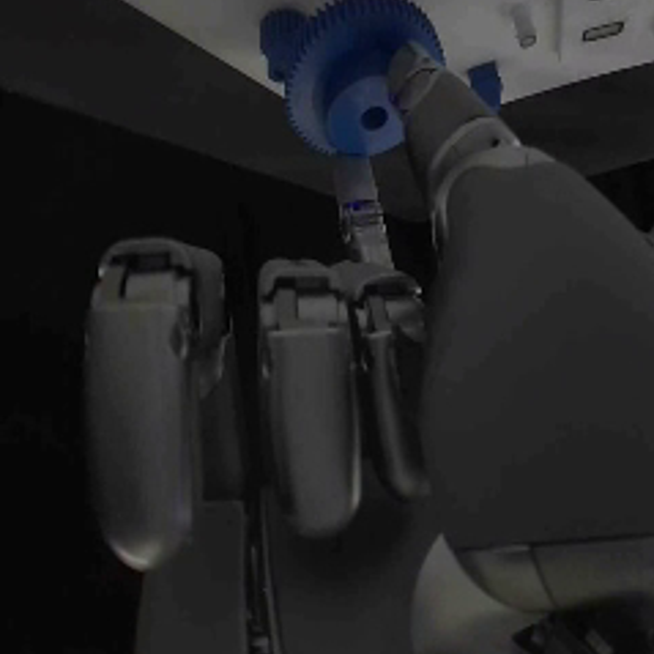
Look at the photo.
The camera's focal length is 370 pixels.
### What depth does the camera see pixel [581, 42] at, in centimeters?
Approx. 14.0 centimeters.

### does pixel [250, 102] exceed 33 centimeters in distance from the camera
No.

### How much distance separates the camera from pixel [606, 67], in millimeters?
Approx. 172 millimeters.

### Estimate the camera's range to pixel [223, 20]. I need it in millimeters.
Approx. 137 millimeters.

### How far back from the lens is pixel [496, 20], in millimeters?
Approx. 142 millimeters.

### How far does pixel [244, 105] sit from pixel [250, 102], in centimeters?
Approx. 0.4 centimeters.

